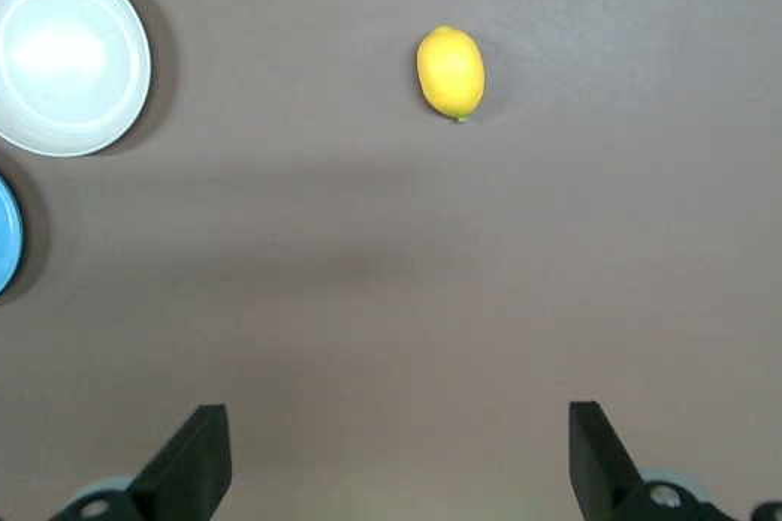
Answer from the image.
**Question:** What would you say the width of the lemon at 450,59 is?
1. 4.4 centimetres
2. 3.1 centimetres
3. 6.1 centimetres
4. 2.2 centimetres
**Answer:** 3

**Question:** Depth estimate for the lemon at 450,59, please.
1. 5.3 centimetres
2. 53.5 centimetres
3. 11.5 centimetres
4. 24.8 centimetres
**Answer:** 2

